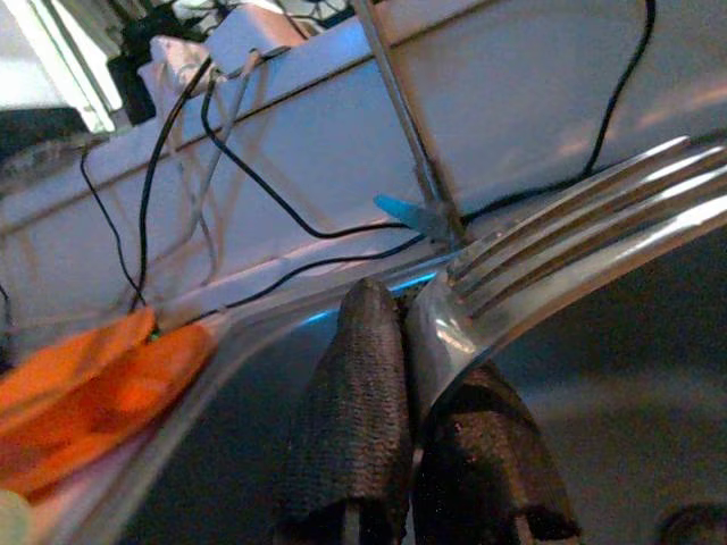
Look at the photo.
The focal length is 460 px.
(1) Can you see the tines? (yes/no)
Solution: yes
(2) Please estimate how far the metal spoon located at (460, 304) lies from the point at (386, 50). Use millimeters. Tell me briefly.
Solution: I can't tell, because I don't see any metal spoon.
